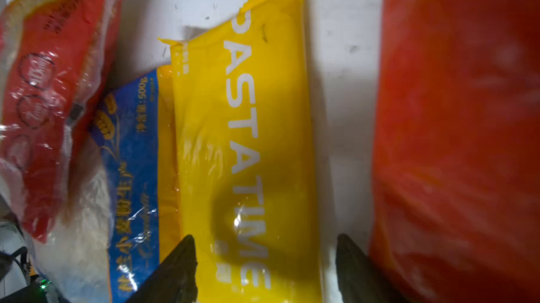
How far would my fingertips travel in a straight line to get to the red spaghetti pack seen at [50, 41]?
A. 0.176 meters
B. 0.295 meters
A
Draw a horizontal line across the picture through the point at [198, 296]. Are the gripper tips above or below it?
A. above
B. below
A
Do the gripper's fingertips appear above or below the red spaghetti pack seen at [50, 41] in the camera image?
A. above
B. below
B
